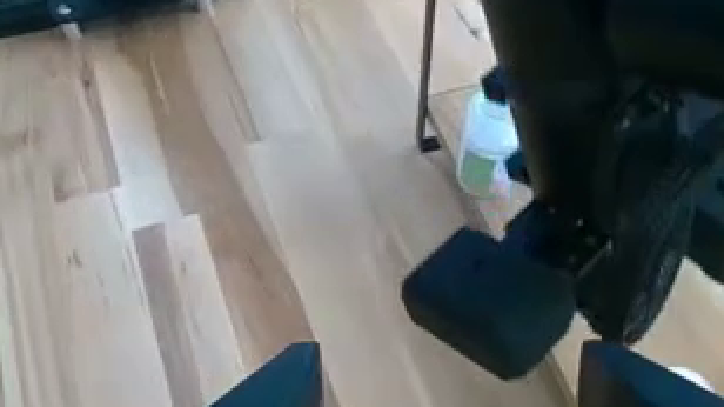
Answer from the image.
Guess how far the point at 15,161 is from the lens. approximately 53.9 centimeters
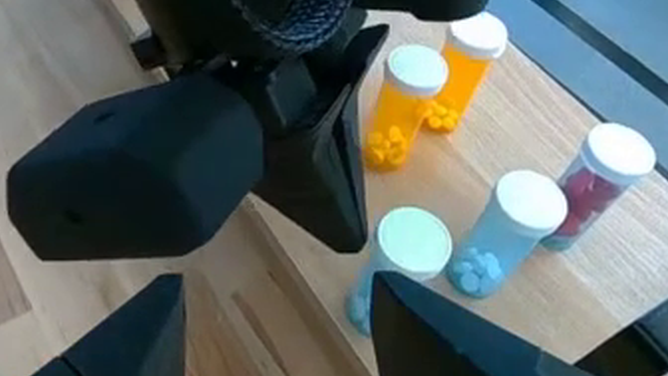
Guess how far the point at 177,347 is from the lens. approximately 9.0 centimeters
